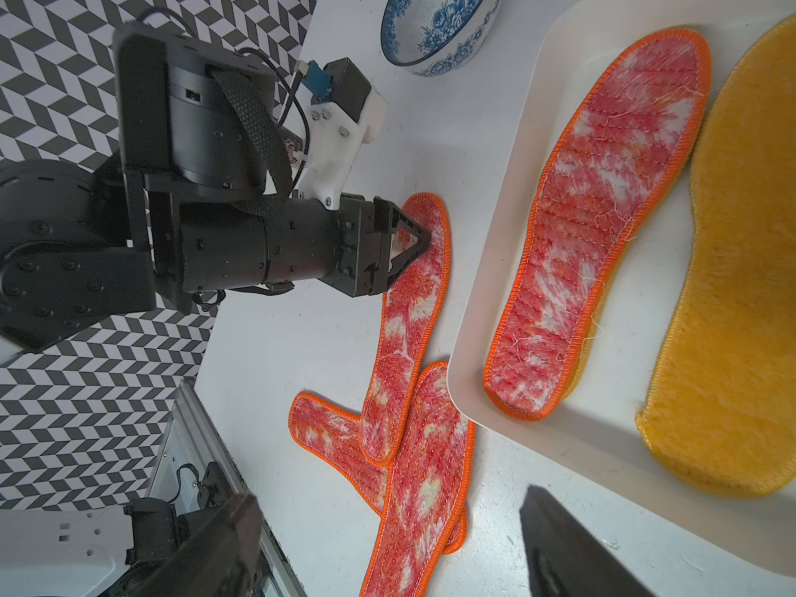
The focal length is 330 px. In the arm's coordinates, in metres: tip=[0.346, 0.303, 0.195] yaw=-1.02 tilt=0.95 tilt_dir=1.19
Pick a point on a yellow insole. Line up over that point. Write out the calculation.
Yellow insole: pixel (728, 415)
Where the gripper would land: (521, 450)
Offset right in the image ≈ 0.095 m
Offset up in the image ≈ 0.021 m
Image right, in the arm's axes = (cos(yaw), sin(yaw)) = (cos(-1.02), sin(-1.02)) = (0.523, -0.852)
Image up, in the arm's axes = (-sin(yaw), cos(yaw)) = (0.852, 0.523)
Move = offset right × image right + offset up × image up = 0.095 × (0.523, -0.852) + 0.021 × (0.852, 0.523) = (0.068, -0.070) m
New position = tip + move = (0.346, 0.303) + (0.068, -0.070) = (0.414, 0.233) m
Distance to move = √(0.068² + (-0.070)²) = 0.098 m
Lined up to begin with (within 0.02 m)? 0.098 ≥ 0.02, so no
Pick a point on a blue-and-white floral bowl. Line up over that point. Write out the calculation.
Blue-and-white floral bowl: pixel (433, 32)
Where the gripper would land: (521, 450)
Offset right in the image ≈ -0.052 m
Offset up in the image ≈ 0.365 m
Image right, in the arm's axes = (cos(yaw), sin(yaw)) = (cos(-1.02), sin(-1.02)) = (0.523, -0.852)
Image up, in the arm's axes = (-sin(yaw), cos(yaw)) = (0.852, 0.523)
Move = offset right × image right + offset up × image up = -0.052 × (0.523, -0.852) + 0.365 × (0.852, 0.523) = (0.284, 0.235) m
New position = tip + move = (0.346, 0.303) + (0.284, 0.235) = (0.630, 0.538) m
Distance to move = √(0.284² + 0.235²) = 0.369 m
Lined up to begin with (within 0.02 m)? 0.369 ≥ 0.02, so no
